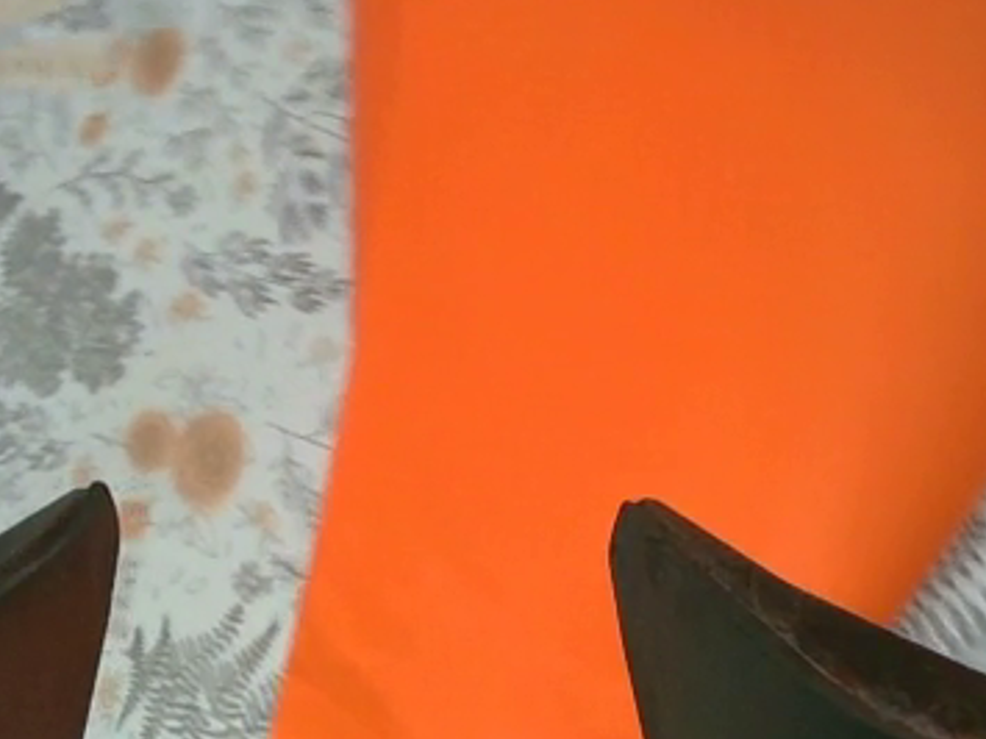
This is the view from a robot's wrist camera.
In order to align with the orange paper at (765, 176), should the arm translate left or right?
Options: left | right
right
86 mm forward along the gripper axis — would that still leave it short of the orange paper at (765, 176)?
Options: Yes | No
Yes
